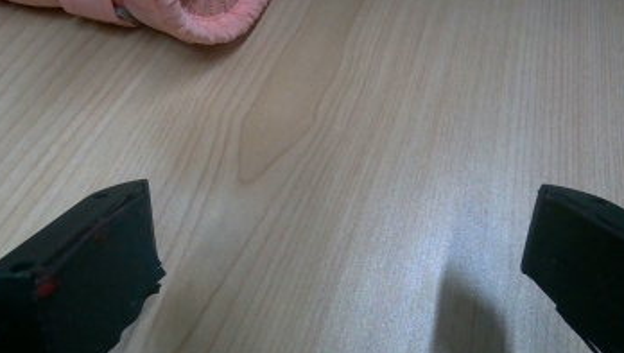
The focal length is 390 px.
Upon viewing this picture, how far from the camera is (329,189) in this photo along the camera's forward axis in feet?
0.393

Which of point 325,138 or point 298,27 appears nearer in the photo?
point 325,138

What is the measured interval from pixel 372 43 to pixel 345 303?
103 millimetres

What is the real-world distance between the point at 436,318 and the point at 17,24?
0.185 m

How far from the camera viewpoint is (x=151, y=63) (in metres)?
0.144

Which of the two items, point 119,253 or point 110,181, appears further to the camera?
point 110,181

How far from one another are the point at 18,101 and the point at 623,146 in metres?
0.209

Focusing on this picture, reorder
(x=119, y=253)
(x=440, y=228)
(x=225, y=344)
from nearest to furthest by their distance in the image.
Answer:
(x=119, y=253) < (x=225, y=344) < (x=440, y=228)

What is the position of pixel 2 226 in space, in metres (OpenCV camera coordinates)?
(-0.088, 0.014, 0.107)

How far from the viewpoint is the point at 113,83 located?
0.452 ft

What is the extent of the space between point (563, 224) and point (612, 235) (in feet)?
0.035

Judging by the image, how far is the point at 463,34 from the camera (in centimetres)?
16.2

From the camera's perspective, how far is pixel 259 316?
0.323ft

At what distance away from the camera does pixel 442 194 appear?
121 mm

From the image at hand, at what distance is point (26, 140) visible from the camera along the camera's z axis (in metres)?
0.122

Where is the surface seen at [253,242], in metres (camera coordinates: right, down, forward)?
(-0.016, 0.019, 0.109)

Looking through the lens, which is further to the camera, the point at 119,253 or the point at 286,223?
the point at 286,223

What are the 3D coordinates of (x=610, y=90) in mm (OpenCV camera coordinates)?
(114, -33, 150)

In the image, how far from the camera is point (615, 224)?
69 millimetres

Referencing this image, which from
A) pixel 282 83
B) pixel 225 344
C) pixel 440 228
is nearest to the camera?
pixel 225 344

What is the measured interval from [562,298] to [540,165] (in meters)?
0.062

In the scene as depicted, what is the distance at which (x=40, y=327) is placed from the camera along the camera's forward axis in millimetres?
54

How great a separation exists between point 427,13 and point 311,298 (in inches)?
5.17
